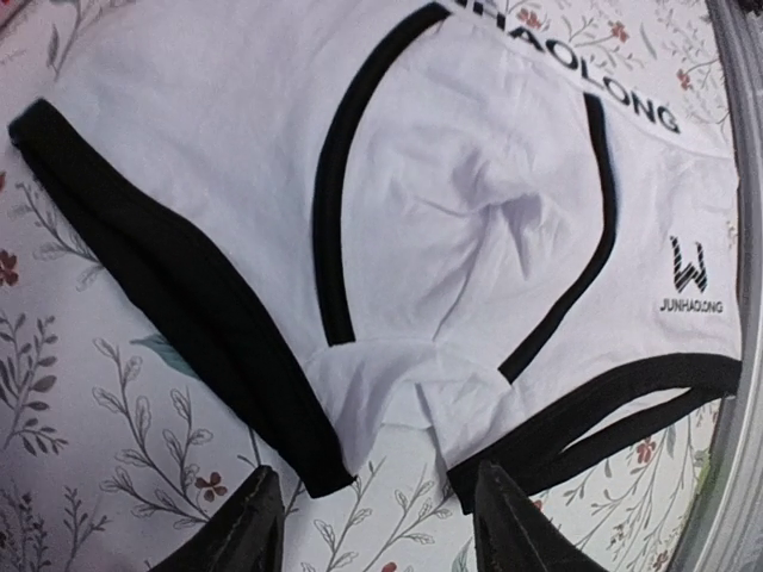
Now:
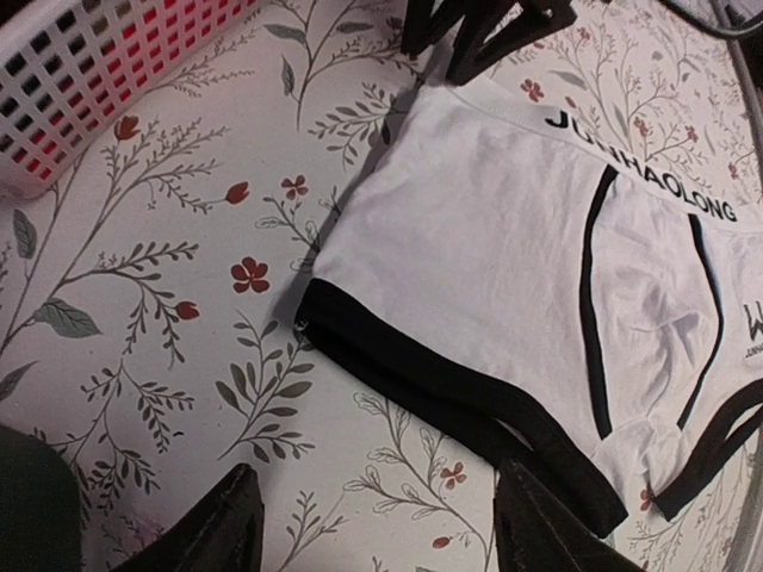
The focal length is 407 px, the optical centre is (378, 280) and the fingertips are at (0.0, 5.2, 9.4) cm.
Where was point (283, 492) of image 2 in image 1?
[52, 486]
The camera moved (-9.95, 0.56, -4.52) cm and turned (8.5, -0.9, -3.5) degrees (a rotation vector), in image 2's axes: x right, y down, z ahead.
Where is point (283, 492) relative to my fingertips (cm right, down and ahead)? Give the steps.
In image 1: (52, 486)
Lens distortion: too large to triangulate
Depth by eye ~ 15.0 cm
Right of the camera ~ -3.9 cm
Down from the camera ~ 8.8 cm
Offset = (right, down, depth) - fingertips = (-3.9, 8.8, 15.0) - (0.0, 5.2, 9.4) = (-3.9, 3.6, 5.6) cm
If I closed now, would that point be between the fingertips? no
